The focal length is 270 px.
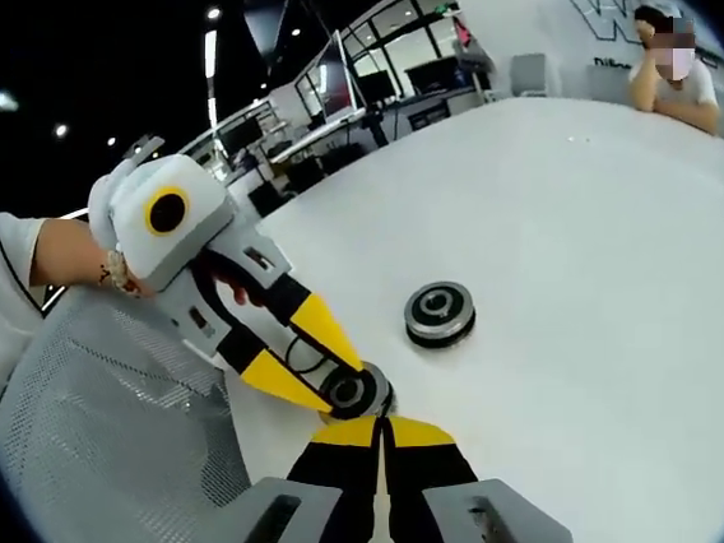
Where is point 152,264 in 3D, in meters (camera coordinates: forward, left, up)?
(0.123, 0.123, 0.005)

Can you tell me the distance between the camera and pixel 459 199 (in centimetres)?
26.8

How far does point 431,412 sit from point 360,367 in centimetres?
4.4

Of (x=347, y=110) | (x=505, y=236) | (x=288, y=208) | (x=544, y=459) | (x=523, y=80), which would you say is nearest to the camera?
(x=544, y=459)

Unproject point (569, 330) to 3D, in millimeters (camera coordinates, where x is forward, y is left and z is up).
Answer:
(115, -114, -32)

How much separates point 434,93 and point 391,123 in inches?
22.64

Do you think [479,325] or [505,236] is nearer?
[479,325]

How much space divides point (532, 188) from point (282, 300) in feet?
0.85

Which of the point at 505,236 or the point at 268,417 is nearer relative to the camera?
the point at 268,417

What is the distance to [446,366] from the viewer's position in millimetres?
137

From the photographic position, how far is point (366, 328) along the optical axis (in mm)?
186

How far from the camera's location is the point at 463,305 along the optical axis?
14.3cm

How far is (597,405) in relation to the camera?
78mm

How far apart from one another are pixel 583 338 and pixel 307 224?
0.37 meters

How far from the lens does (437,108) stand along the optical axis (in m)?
1.83

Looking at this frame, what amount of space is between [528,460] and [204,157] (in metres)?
5.54

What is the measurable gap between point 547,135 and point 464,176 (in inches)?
8.24

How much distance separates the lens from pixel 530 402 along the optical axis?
0.10 meters

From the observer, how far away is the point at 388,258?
0.24 meters

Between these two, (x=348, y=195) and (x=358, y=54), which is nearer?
(x=348, y=195)

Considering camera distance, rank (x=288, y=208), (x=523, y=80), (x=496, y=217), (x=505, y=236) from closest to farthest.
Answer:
1. (x=505, y=236)
2. (x=496, y=217)
3. (x=288, y=208)
4. (x=523, y=80)

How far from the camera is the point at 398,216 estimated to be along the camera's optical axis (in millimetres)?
294

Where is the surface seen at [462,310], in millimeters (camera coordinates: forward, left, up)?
(141, -55, -21)
